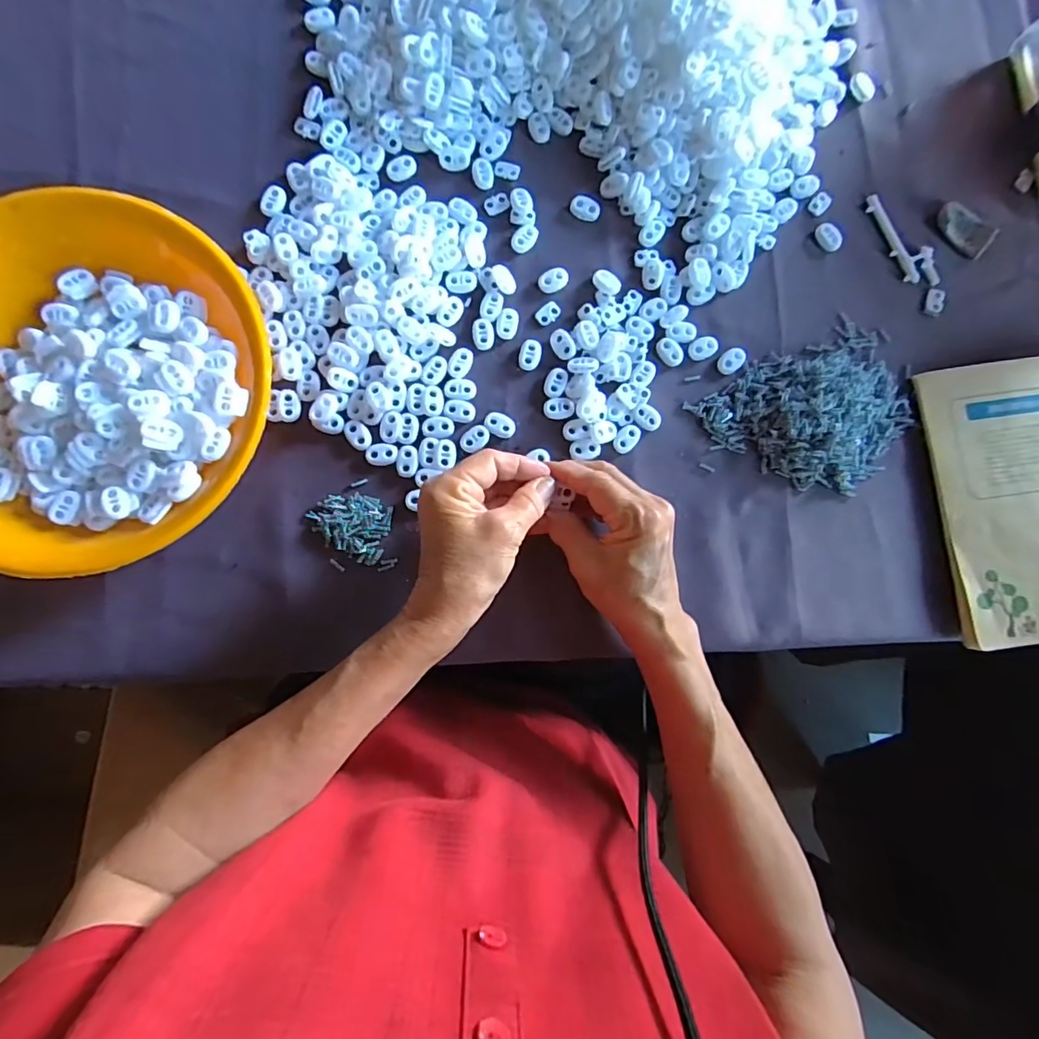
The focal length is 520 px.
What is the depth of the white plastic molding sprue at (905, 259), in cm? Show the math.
Opposite edges: (877, 195), (928, 286)
Physical span ≈ 8.1 cm
Span in the image = √((928 − 877)² + (286 − 195)²) = 104 px
Distance = focal length × physical span ÷ span in the image = 520 × 8.1 ÷ 104 = 40.5 cm
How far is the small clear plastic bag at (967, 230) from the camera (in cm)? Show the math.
Opposite edges: (937, 212), (988, 248)
Physical span ≈ 4.9 cm
Span in the image = √((988 − 937)² + (248 − 212)²) = 62 px
Distance = focal length × physical span ÷ span in the image = 520 × 4.9 ÷ 62 = 41.1 cm
